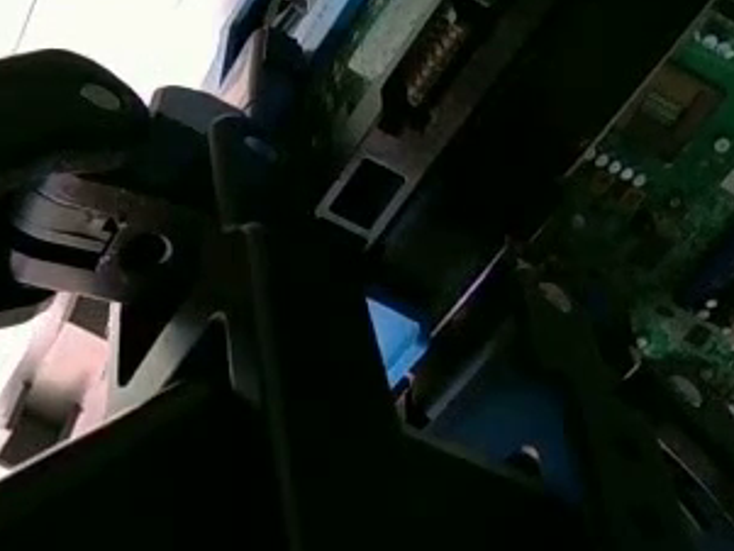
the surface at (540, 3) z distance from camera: 111 mm
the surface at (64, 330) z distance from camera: 534 mm
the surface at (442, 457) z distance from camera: 88 mm
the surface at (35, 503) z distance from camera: 68 mm
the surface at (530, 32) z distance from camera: 112 mm
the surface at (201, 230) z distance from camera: 113 mm
